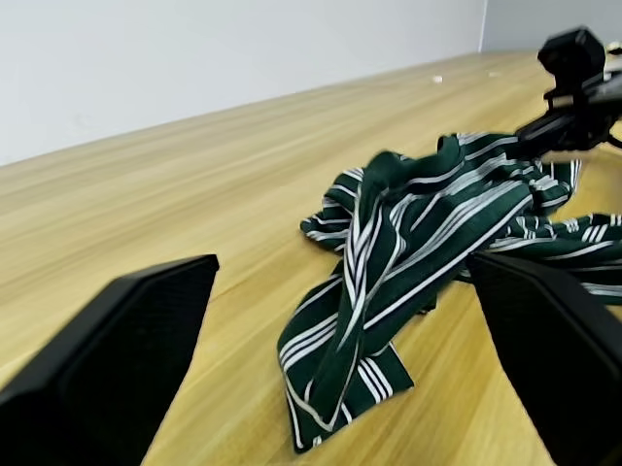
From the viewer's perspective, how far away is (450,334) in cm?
18.0

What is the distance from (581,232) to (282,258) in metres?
0.237

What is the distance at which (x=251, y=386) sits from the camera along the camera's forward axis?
16.4 cm

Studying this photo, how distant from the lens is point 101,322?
0.180 feet

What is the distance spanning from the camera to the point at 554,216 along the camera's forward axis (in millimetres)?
269

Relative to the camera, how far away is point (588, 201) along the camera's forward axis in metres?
0.289

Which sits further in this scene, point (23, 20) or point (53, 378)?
point (23, 20)

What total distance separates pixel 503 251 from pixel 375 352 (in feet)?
0.406

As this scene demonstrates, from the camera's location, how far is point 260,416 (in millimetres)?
150

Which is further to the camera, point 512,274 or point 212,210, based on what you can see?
point 212,210

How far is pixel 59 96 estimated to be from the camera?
1.701 ft

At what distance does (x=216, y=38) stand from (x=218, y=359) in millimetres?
759

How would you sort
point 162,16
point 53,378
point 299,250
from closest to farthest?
point 53,378 < point 299,250 < point 162,16

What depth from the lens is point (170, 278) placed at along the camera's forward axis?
0.073 m

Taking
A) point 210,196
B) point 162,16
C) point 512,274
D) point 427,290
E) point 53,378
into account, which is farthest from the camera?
point 162,16

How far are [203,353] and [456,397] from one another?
0.481 ft

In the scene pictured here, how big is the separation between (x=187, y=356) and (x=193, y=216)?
283 mm

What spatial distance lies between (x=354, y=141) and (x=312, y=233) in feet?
1.043

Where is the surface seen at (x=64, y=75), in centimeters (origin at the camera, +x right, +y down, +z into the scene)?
(-44.7, -30.1, 50.9)

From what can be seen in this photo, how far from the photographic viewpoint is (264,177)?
415 millimetres

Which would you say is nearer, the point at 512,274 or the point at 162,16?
the point at 512,274

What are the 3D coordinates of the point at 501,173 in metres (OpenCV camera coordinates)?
(0.173, -0.070, 0.280)

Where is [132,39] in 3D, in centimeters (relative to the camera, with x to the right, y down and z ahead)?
(-35.9, -39.8, 56.1)
